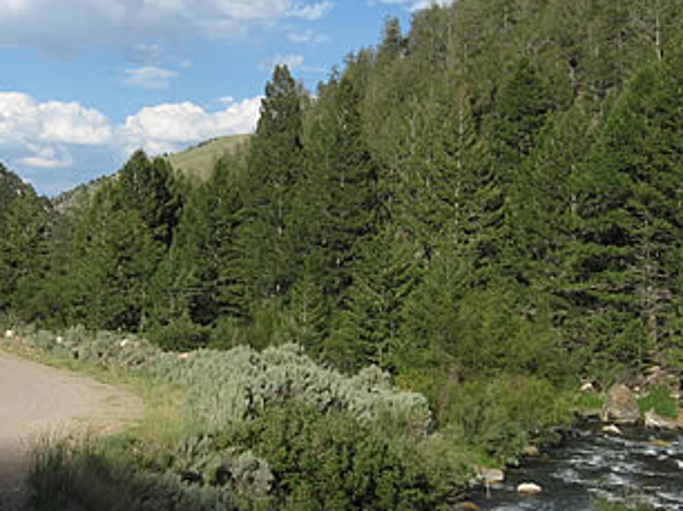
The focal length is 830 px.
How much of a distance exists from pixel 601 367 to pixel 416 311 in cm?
1320

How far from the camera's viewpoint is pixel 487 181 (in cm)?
5138

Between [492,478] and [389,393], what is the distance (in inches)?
138

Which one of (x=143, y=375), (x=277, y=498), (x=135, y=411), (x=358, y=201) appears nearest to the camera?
(x=277, y=498)

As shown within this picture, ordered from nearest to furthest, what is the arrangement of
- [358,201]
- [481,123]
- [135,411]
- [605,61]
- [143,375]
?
[135,411]
[143,375]
[358,201]
[481,123]
[605,61]

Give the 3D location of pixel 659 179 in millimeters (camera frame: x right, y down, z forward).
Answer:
(15319, -3556, 43970)

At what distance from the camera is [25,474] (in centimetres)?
934

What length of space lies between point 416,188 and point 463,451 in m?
30.8

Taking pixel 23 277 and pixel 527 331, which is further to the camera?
pixel 23 277

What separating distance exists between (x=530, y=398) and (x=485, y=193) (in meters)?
21.7

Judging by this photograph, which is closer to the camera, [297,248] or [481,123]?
[297,248]

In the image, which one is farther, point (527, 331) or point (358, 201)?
point (358, 201)

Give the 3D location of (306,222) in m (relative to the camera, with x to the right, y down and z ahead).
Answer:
(-2.01, -1.83, 47.22)

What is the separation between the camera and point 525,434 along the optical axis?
1044 inches

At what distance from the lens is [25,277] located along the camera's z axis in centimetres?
4991

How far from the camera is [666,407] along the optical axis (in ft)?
122

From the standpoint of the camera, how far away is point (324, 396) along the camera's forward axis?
1873 centimetres

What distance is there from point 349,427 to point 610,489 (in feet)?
27.9

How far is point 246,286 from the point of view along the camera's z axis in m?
48.1

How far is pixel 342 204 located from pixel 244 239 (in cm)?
844

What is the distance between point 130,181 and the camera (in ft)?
171

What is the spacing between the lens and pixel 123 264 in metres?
42.7

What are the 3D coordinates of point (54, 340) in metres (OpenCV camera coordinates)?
(-12.44, 3.64, 34.84)
